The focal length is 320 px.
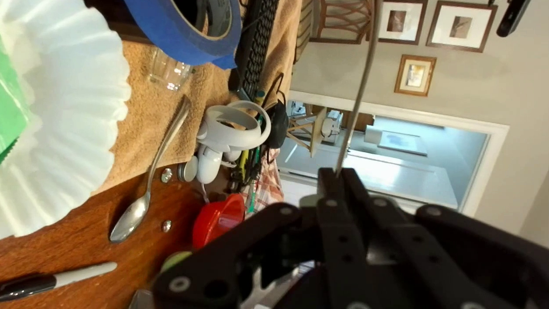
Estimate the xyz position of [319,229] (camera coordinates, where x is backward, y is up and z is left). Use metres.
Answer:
(-0.102, -0.024, -0.014)

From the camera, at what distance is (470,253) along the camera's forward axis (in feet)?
0.348

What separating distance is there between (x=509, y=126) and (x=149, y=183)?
2.928 meters

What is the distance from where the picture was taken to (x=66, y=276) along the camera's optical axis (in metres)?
0.305

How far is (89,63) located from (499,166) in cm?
314.4

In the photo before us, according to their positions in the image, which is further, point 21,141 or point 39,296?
point 39,296

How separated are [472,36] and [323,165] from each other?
1.771 meters

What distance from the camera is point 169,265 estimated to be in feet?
1.573

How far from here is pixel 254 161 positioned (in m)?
0.740

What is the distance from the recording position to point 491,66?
2415 mm

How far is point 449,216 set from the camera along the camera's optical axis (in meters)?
0.117

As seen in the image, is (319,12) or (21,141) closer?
(21,141)

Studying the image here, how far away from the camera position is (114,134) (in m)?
0.240

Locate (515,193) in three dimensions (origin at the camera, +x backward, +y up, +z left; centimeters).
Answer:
(-268.6, -32.8, -202.0)

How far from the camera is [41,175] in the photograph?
0.780 feet

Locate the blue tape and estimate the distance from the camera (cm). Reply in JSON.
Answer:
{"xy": [179, 41], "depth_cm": 22.5}

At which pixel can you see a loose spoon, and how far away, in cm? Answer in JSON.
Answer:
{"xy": [145, 201], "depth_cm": 38.7}

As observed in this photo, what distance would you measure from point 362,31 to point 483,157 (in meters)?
1.448

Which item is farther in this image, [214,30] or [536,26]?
[536,26]
